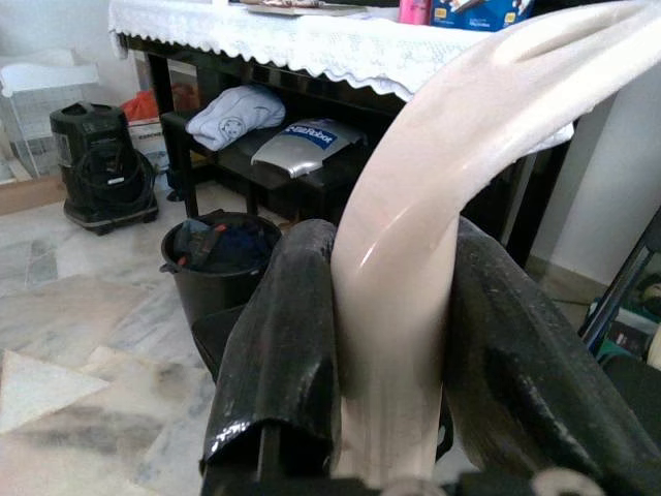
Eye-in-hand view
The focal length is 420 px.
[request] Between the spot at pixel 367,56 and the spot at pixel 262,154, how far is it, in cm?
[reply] 30.6 centimetres
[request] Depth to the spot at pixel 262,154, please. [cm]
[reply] 92.1 centimetres
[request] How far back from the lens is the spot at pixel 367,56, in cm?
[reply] 77.2 centimetres
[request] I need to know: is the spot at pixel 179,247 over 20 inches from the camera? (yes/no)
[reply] yes
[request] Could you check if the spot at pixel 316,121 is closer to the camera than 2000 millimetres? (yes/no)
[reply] yes
